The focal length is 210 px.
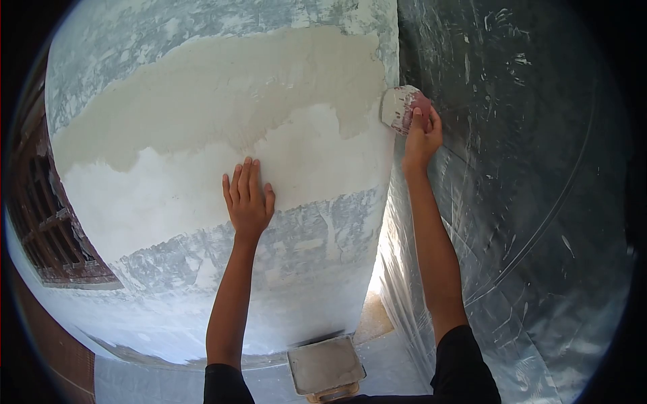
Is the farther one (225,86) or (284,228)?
(284,228)

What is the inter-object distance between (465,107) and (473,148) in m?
0.073

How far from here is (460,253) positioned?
0.415 meters

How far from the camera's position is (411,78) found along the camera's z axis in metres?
0.359

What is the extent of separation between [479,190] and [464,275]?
242mm

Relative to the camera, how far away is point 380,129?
40.6 cm

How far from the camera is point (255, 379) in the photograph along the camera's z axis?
1.025 metres

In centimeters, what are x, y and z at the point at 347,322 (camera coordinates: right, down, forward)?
(12.5, 58.8, 92.8)

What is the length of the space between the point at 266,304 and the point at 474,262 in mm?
637

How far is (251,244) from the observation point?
1.308ft

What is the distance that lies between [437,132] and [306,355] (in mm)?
1117

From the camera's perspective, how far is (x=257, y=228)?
1.325 feet

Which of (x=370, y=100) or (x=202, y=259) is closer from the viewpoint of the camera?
(x=370, y=100)

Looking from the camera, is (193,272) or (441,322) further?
(193,272)

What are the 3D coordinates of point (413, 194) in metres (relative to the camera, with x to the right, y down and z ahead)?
(0.163, -0.023, 0.351)

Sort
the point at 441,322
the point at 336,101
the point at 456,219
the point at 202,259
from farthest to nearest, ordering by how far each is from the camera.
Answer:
1. the point at 202,259
2. the point at 456,219
3. the point at 336,101
4. the point at 441,322

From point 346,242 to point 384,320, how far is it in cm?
134.1

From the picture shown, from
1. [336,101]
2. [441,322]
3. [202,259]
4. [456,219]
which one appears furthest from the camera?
[202,259]

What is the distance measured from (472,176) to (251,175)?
413mm

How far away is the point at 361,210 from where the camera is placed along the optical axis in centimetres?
51.7

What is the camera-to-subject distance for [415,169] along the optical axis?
335mm

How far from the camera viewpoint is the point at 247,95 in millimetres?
302

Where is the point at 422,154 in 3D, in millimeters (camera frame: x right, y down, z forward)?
(176, -94, 328)
